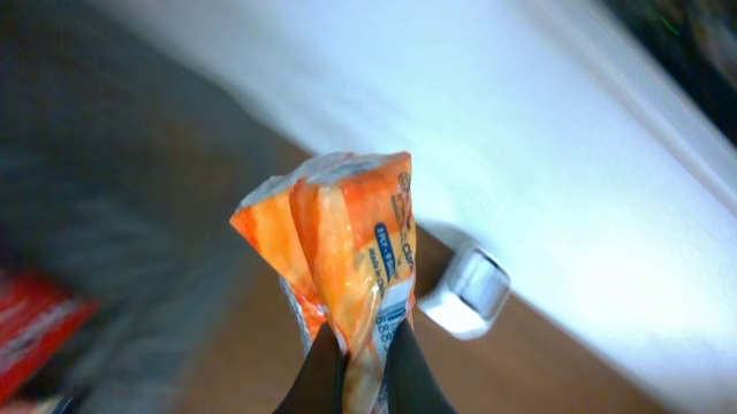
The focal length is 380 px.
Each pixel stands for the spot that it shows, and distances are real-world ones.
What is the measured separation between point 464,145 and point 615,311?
0.454m

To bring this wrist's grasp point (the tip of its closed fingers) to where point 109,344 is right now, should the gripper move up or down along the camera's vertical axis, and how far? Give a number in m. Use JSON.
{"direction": "down", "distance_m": 0.105}

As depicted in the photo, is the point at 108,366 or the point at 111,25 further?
the point at 111,25

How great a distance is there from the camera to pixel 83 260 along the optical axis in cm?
38.9

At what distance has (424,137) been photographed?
0.513 m

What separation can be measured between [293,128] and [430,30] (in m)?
0.275

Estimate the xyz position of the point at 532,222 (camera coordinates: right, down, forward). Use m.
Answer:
(0.247, 0.022, 0.568)

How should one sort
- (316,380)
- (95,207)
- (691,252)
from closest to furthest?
(316,380), (95,207), (691,252)

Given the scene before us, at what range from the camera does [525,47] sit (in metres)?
0.372

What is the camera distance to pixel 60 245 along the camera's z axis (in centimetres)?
38.4

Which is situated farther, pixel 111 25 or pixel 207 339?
pixel 111 25

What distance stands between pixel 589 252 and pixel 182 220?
59.2 centimetres

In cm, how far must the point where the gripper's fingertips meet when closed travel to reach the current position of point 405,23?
38.2

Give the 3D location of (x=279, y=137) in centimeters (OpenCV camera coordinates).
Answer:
(-14.5, -11.3, 59.7)

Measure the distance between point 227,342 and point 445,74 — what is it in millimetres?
412

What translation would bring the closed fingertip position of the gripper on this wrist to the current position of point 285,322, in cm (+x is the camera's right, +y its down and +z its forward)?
(-11.2, 11.9, 40.3)

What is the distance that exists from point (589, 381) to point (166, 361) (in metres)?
0.774

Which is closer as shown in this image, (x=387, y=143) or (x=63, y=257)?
(x=63, y=257)

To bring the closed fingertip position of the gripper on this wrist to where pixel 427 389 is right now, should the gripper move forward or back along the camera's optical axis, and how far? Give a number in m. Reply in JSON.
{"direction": "back", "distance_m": 0.031}

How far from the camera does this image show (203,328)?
1.469 ft

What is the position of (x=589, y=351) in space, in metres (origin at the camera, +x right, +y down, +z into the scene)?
(0.465, 0.305, 0.786)

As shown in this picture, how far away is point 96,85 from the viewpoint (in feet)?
1.535

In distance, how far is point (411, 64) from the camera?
0.433 metres

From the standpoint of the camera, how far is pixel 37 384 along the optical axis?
32.3 cm

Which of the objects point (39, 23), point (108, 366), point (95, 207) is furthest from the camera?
point (39, 23)

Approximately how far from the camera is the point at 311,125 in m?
0.570

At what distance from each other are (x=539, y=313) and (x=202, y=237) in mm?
645
